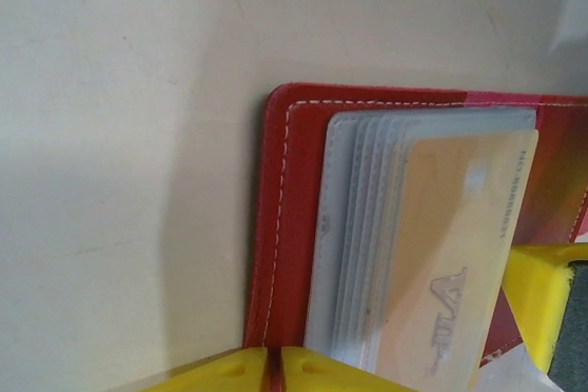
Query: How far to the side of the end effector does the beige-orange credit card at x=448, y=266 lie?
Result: 4.5 cm right
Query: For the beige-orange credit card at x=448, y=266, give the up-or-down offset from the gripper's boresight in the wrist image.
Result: 1.5 cm up
